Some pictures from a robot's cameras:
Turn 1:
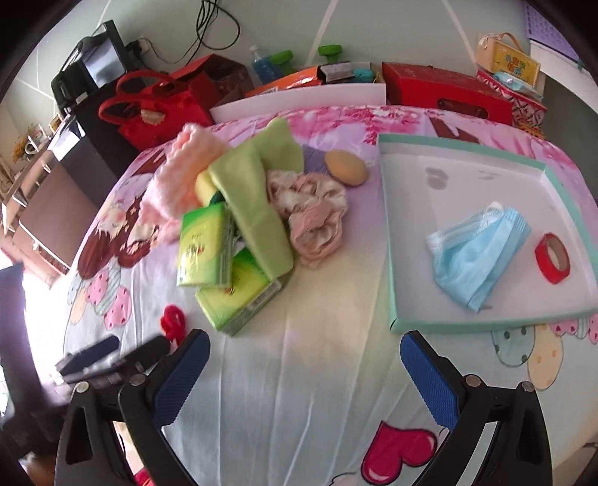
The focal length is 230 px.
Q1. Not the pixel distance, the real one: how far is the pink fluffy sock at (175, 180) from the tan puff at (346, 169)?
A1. ~0.172 m

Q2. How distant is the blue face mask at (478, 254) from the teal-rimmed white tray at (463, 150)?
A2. ~0.186 m

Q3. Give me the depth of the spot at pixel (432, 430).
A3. ~0.110 m

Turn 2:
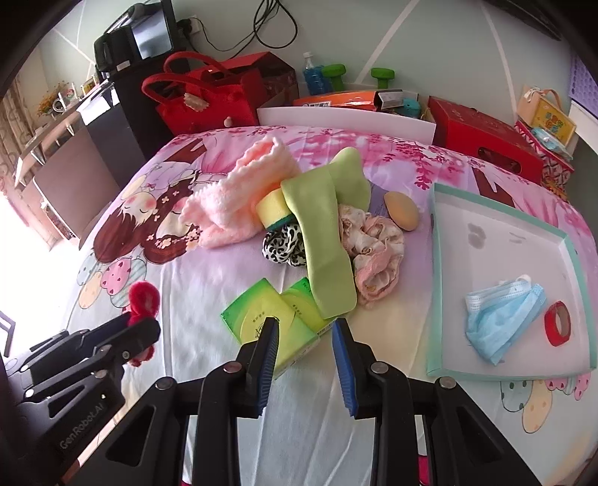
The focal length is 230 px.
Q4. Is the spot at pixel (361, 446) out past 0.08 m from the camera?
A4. yep

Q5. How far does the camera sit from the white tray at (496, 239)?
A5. ~0.223 m

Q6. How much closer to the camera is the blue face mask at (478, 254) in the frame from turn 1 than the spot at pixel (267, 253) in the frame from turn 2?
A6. 0.070 m

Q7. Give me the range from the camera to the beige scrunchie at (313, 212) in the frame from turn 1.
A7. ~0.183 m

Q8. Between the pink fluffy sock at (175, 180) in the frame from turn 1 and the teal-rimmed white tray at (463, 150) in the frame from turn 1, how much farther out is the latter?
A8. ~0.040 m

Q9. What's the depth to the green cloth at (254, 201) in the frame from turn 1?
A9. ~0.172 m

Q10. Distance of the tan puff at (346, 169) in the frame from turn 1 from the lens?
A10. ~0.225 m

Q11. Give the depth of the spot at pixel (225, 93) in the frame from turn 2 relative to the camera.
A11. ~0.391 m

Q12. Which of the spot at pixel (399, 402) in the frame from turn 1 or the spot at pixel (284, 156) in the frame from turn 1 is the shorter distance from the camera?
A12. the spot at pixel (399, 402) in the frame from turn 1

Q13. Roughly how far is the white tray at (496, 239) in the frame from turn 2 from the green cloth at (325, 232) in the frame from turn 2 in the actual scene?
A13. ~0.243 m

